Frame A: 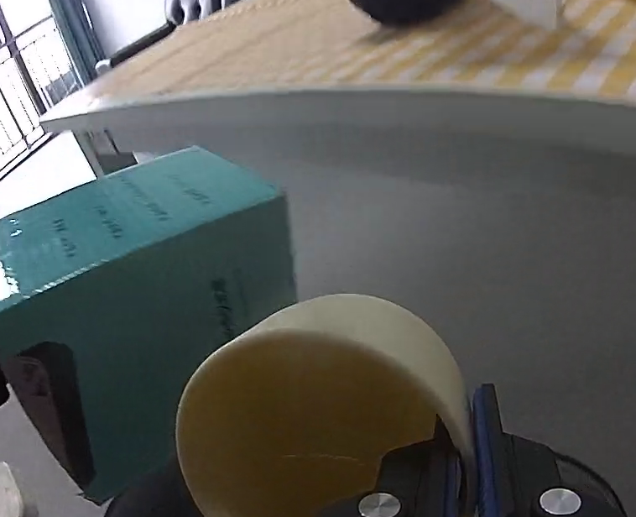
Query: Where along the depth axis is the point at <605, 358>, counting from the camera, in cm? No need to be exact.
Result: 88
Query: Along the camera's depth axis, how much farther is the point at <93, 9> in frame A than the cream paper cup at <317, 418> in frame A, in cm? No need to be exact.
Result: 442
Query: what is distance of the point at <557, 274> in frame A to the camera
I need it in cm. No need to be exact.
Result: 109
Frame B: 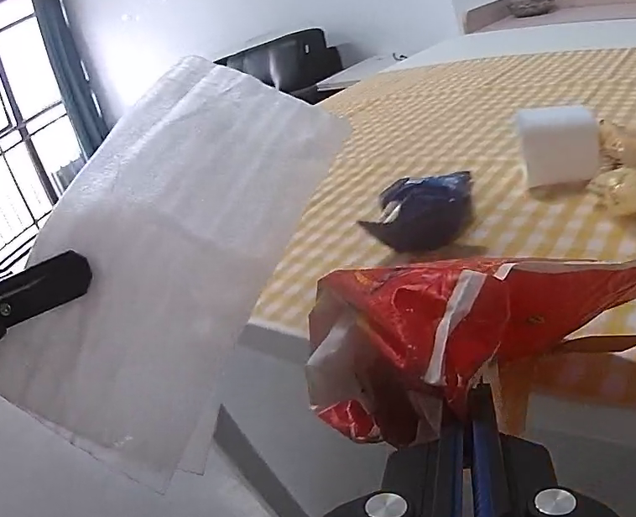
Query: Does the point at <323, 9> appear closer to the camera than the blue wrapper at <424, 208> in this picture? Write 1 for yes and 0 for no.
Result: 0
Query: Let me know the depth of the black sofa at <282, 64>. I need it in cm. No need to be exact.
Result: 268
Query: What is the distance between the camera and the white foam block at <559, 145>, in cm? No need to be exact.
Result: 35
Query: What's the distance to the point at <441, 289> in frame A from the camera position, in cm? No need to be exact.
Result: 119
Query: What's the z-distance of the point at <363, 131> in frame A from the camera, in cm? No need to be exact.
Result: 26
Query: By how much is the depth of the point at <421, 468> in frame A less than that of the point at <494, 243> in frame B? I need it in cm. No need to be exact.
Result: 24
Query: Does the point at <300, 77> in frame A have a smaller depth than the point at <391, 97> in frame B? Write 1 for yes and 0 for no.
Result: 1
